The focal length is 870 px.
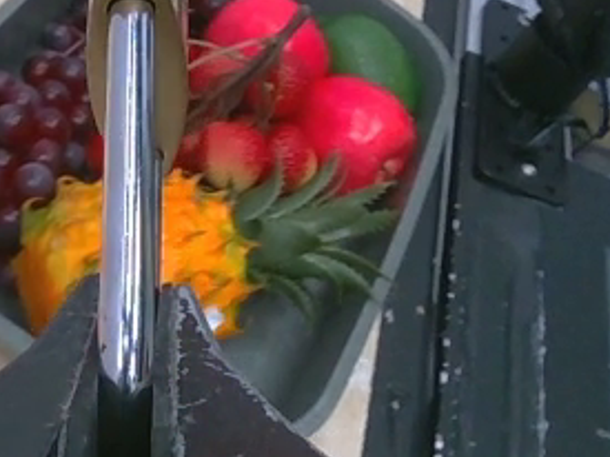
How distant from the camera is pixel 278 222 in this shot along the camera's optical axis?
16.96 inches

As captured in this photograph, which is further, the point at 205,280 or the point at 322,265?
the point at 322,265

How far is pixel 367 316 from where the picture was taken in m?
0.446

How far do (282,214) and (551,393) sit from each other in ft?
0.698

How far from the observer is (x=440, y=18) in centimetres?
73.2

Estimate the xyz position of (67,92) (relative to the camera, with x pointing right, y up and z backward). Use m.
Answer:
(-0.130, 0.074, -0.458)

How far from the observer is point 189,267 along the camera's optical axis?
37.9 cm

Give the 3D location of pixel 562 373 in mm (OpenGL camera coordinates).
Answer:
(153, -86, -555)

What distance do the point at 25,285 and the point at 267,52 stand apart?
16.7 centimetres

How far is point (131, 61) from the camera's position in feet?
0.398

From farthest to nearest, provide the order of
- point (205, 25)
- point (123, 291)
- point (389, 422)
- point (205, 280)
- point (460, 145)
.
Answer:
point (460, 145) → point (205, 25) → point (389, 422) → point (205, 280) → point (123, 291)

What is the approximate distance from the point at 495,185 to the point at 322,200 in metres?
0.195

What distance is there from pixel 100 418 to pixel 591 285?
54.0 cm

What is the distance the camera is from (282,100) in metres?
0.476

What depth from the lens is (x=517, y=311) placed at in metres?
0.569

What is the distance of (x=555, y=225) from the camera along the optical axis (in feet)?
2.045

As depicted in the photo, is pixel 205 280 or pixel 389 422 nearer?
pixel 205 280

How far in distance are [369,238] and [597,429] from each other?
182 mm

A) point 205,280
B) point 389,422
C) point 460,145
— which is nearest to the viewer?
point 205,280

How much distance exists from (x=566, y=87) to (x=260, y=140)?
0.274m

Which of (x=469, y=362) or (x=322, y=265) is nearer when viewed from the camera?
(x=322, y=265)

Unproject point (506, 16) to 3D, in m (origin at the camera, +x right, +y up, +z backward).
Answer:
(0.165, 0.176, -0.731)

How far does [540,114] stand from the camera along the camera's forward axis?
2.154 feet
